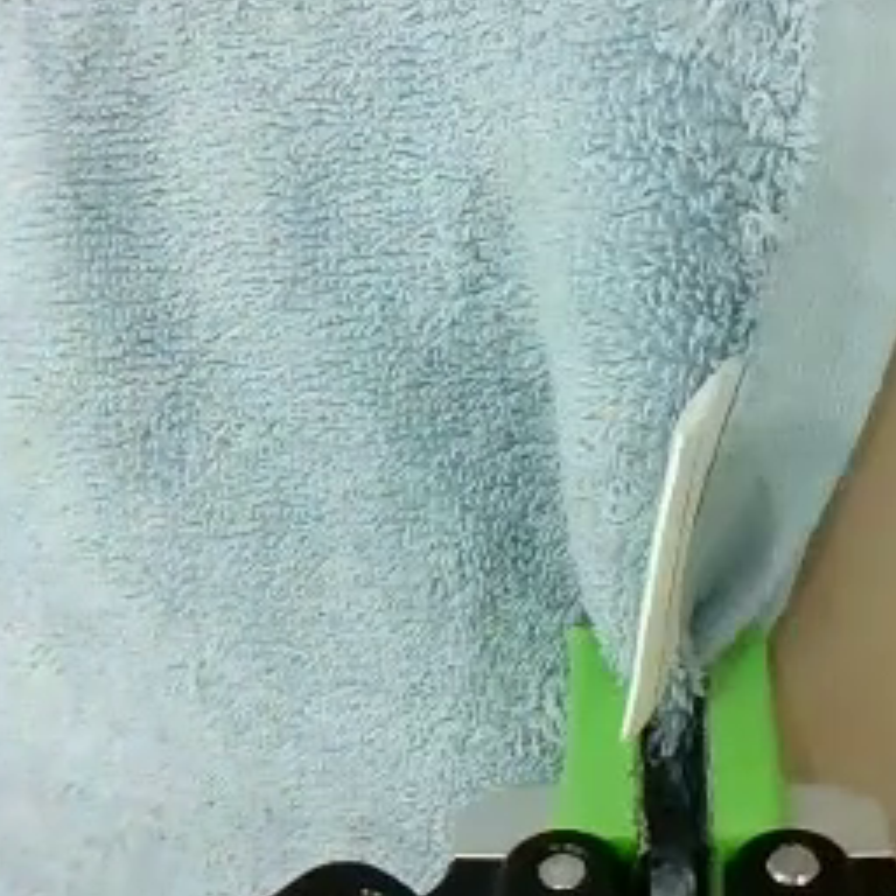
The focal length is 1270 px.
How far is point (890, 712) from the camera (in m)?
0.157
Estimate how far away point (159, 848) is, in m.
0.178
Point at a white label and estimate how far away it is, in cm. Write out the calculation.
Pixel: (684, 498)
Edge pixels: (635, 741), (714, 368)
Apparent size = √((714 − 635)² + (741 − 368)²) = 381 px
Real size ≈ 3.9 cm
Distance = focal length × real size / apparent size = 1270 × 3.9 / 381 = 13.0 cm
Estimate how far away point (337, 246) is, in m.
0.153
